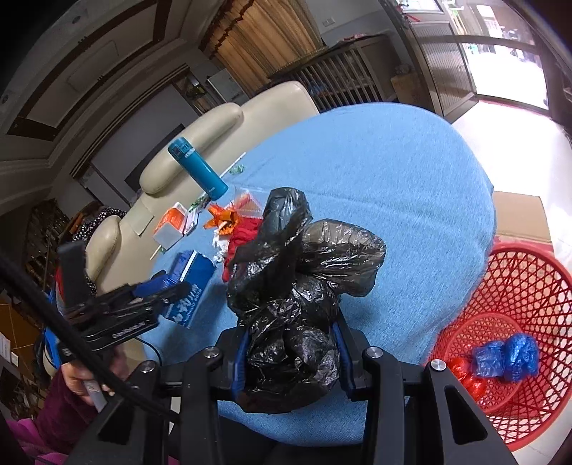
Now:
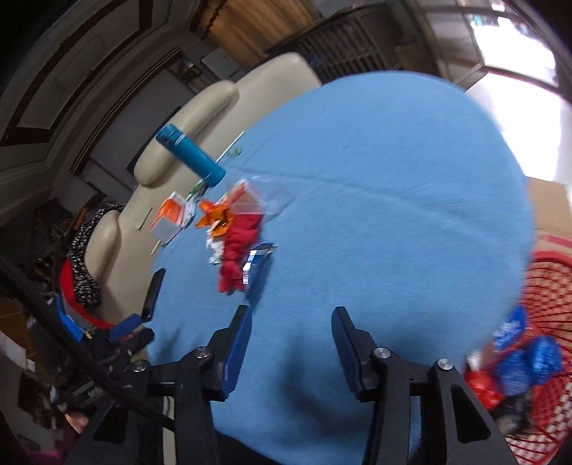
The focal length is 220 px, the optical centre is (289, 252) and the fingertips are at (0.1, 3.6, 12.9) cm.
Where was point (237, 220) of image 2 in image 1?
[242, 222]
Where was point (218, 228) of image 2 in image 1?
[225, 228]
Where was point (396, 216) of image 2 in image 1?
[374, 217]
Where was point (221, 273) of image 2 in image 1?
[225, 266]
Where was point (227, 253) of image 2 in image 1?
[232, 248]
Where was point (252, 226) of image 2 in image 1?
[255, 228]
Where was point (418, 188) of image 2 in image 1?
[393, 196]
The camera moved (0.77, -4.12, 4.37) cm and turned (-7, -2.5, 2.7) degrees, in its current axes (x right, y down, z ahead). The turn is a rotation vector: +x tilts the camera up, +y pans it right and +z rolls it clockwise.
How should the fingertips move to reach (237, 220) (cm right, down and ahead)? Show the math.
Same point in image 1: (242, 222)
Lens distortion: small
Without the rotation = (242, 222) rotated by (7, 2.5, -2.7) degrees = (249, 196)
Disparity in y = 196 − 220 = -24 px
Pixels from centre = 196 − 252 = -56 px
Depth = (focal length × move down − pixels from centre × move ahead) / disparity = (220 × (-4.12) − (-56) × 4.37) / (-24) = (-906.4 − (-244.72)) / (-24) = -661.68 / (-24) = 27.6 cm
Right of the camera ≈ -6.7 cm
Down from the camera ≈ -4.1 cm
From the fingertips = (right, down, depth) − fingertips = (-6.7, -4.1, 27.6) − (0.1, 3.6, 12.9) = (-6.8, -7.7, 14.7) cm
If I closed now, would that point be between the fingertips? no
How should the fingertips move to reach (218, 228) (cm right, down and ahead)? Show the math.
Same point in image 1: (225, 228)
Lens distortion: small
Without the rotation = (225, 228) rotated by (7, 2.5, -2.7) degrees = (232, 204)
Disparity in y = 204 − 228 = -24 px
Pixels from centre = 204 − 252 = -48 px
Depth = (focal length × move down − pixels from centre × move ahead) / disparity = (220 × (-4.12) − (-48) × 4.37) / (-24) = (-906.4 − (-209.76)) / (-24) = -696.64 / (-24) = 29.0 cm
Right of the camera ≈ -9.8 cm
Down from the camera ≈ -3.3 cm
From the fingertips = (right, down, depth) − fingertips = (-9.8, -3.3, 29.0) − (0.1, 3.6, 12.9) = (-9.9, -6.9, 16.1) cm
If I closed now, would that point be between the fingertips? no
